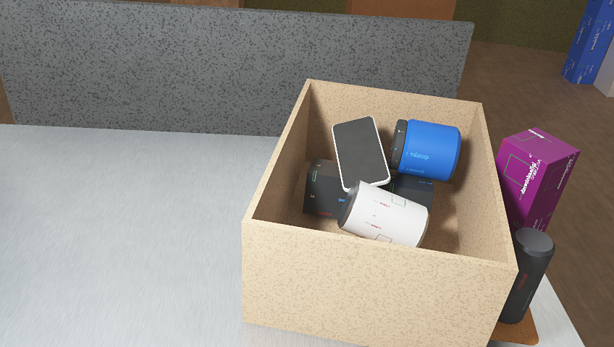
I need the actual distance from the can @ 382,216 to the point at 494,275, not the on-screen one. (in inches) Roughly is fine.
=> 7
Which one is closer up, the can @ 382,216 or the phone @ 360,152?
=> can
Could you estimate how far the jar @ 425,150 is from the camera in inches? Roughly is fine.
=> 30
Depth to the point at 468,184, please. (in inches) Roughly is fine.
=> 32
